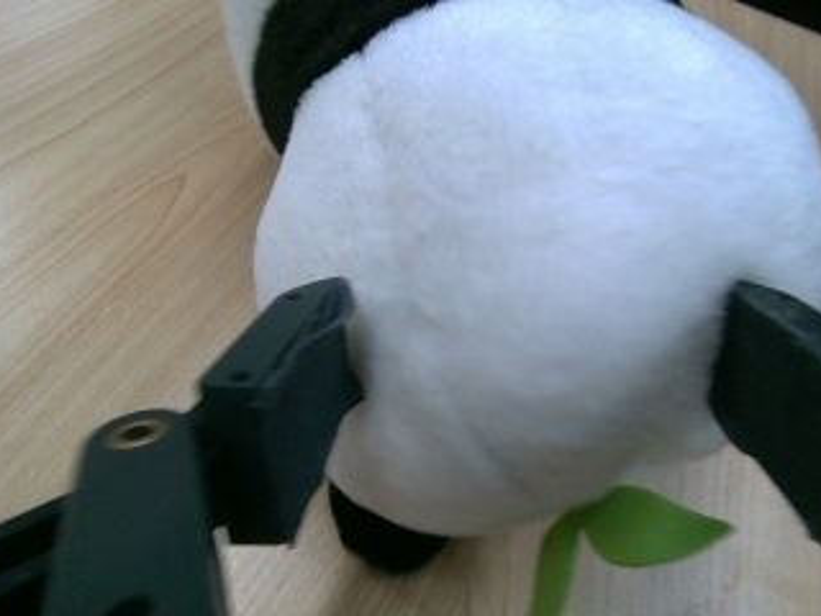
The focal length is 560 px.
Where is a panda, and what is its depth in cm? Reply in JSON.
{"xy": [552, 165], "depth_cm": 10.1}
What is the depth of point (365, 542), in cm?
14.8
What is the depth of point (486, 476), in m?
0.11
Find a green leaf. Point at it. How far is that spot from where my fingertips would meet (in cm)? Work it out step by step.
Where the fingertips would meet: at (521, 318), depth ≈ 11.2 cm
Green leaf: at (642, 532), depth ≈ 16.6 cm
Ahead = object depth − fingertip depth = 16.6 − 11.2 = 5.4 cm
Right of the fingertips ≈ 4.1 cm
Down from the fingertips ≈ 6.5 cm
Distance = √(ahead² + right² + down²) = √(5.4² + 4.1² + 6.5²) = 9.4 cm
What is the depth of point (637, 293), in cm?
8.5
